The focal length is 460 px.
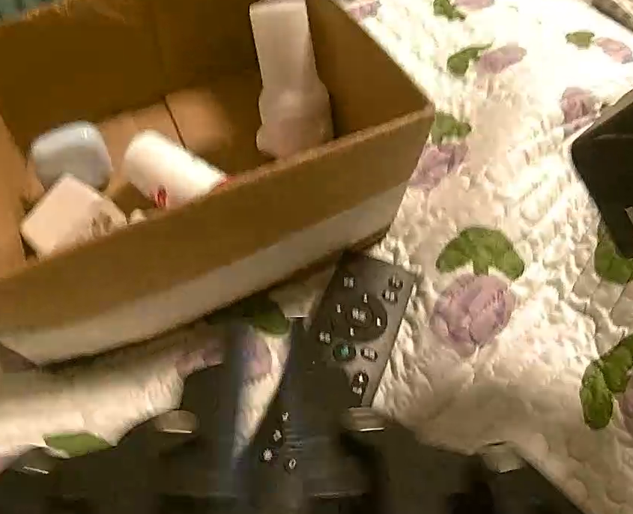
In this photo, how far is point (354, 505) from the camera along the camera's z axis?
2.98 inches

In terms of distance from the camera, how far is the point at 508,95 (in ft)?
0.91

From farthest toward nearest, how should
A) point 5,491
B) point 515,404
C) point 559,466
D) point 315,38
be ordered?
point 315,38 > point 515,404 > point 559,466 > point 5,491

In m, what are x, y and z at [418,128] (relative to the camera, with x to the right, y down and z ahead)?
(0.043, -0.053, 0.184)

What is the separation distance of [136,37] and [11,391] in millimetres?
236

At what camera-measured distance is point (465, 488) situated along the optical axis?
0.07 meters

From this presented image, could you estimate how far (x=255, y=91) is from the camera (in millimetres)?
323

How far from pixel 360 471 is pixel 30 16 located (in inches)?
11.40

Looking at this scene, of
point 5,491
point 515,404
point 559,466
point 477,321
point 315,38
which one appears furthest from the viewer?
point 315,38

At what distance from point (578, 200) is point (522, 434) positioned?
0.14 metres

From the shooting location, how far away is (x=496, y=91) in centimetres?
28.9

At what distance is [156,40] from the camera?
277 millimetres

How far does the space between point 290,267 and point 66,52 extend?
0.20 metres

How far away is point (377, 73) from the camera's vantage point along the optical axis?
0.21m

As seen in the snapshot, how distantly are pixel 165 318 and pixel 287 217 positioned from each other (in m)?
0.07

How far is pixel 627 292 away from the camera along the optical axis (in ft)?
0.64

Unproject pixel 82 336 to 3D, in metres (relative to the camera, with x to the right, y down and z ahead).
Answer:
(-0.102, 0.037, 0.183)

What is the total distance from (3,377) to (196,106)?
0.742ft

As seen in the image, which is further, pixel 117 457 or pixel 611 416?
pixel 611 416

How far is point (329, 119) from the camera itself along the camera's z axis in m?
0.27

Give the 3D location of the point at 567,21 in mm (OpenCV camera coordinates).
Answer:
(240, -207, 340)

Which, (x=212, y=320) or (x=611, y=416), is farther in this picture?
(x=212, y=320)

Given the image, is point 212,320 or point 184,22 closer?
point 212,320
